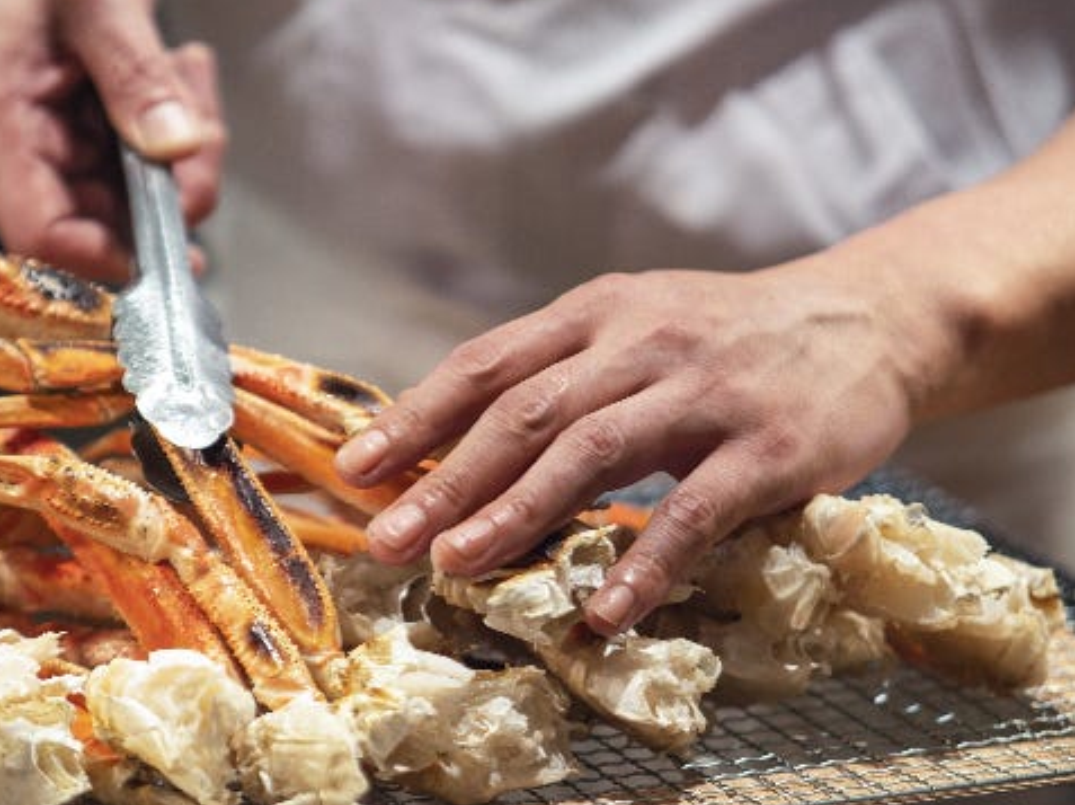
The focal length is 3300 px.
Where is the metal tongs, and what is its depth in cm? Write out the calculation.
Pixel: (170, 319)
Edge pixels: (134, 149), (194, 449)
Span in the image = √((194 - 134)² + (449 - 149)²) = 306 px
Real span ≈ 9.6 cm
Depth = focal length · real span / span in the image = 3300 · 9.6 / 306 = 103.5 cm
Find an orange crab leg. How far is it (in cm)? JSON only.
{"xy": [134, 537], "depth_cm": 95.4}
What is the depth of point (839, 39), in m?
1.35
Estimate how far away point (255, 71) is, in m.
1.47
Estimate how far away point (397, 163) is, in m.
1.41
